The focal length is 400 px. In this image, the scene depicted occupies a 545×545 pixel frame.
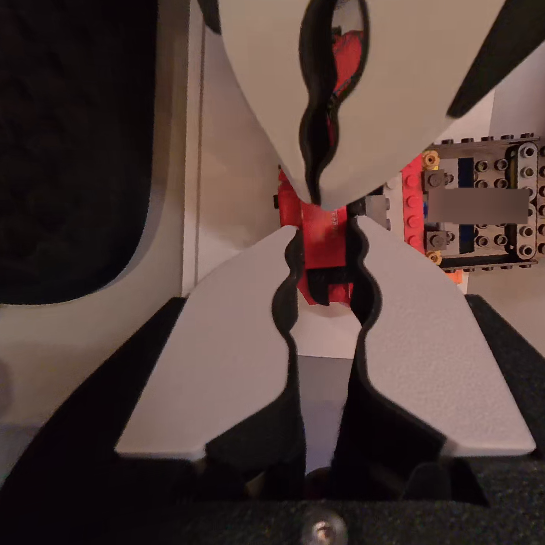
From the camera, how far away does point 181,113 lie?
17.2cm

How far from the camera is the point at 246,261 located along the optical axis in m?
0.109

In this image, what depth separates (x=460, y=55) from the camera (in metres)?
0.073

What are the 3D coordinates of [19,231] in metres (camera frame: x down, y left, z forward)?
(-0.016, 0.094, 0.169)

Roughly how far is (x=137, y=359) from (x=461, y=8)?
90 millimetres

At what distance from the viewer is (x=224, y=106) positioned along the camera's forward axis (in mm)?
169

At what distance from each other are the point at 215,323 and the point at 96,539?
0.042 metres

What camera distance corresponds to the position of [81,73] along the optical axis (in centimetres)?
15.5

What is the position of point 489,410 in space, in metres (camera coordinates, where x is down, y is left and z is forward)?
(0.024, -0.037, 0.065)

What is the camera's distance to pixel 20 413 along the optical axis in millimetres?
208

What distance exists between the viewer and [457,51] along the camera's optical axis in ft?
0.237

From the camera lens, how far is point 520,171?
149mm

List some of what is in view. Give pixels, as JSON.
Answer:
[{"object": "dark studded chassis", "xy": [511, 202]}]
